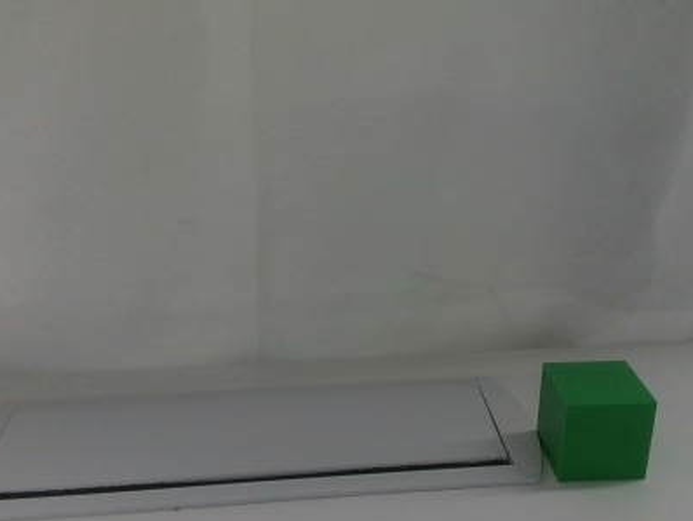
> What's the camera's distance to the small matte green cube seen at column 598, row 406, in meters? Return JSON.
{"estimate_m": 0.417}
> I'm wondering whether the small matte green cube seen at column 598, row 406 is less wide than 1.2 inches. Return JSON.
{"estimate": false}
